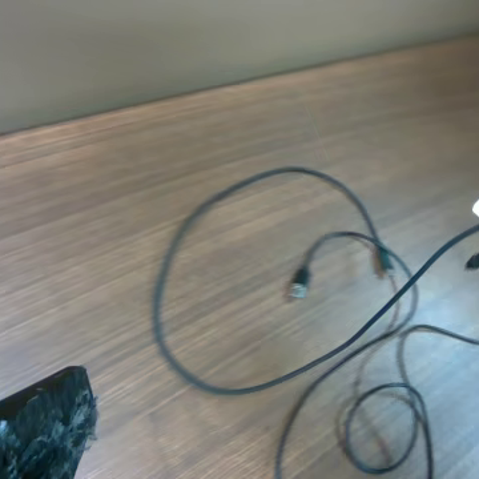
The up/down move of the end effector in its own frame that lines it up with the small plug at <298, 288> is 15 centimeters down.
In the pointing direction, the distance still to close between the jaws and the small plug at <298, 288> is 29 centimeters.
